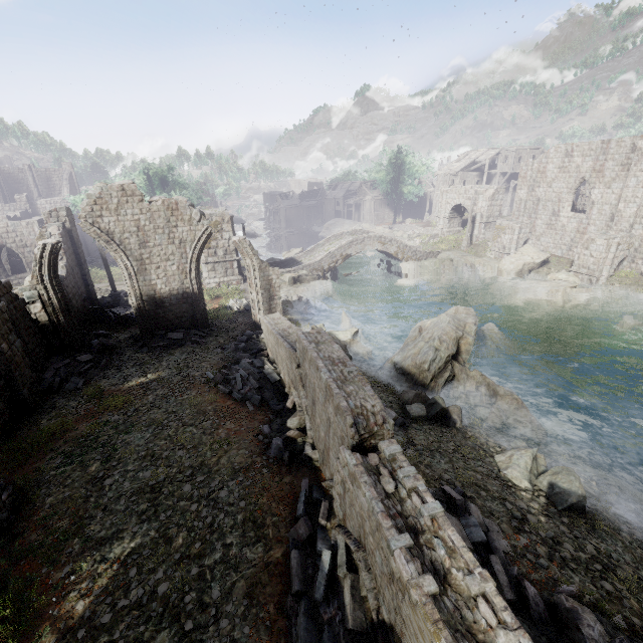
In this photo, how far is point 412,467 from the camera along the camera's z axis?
4.95 metres

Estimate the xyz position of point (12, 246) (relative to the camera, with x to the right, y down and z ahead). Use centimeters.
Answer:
(-2877, -697, 2994)

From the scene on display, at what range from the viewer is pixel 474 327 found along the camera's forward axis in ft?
52.5

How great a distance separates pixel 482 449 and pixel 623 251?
25676 mm

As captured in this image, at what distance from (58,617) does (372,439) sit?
20.5 ft

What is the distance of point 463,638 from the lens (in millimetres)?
3162

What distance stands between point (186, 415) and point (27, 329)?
846 cm

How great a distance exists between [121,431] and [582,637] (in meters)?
11.5

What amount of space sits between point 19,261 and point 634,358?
5682 centimetres

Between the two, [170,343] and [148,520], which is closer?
[148,520]

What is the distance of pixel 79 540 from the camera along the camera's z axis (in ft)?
22.5

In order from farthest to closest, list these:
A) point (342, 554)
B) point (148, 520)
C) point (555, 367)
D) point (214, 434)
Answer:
point (555, 367), point (214, 434), point (148, 520), point (342, 554)

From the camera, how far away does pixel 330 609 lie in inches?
201

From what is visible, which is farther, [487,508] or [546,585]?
[487,508]

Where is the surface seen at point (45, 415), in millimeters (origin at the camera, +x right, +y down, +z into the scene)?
(-9697, 3303, 11305)

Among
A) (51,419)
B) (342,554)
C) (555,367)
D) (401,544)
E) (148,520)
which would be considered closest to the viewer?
(401,544)

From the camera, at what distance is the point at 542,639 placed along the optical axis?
188 inches

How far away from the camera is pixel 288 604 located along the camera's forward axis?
214 inches

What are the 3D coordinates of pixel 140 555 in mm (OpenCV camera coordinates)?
(-3625, 4669, 6426)

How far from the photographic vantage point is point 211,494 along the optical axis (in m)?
7.67

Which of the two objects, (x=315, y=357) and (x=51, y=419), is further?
(x=51, y=419)

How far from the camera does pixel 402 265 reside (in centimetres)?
3597

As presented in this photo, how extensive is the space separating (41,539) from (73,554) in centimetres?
94
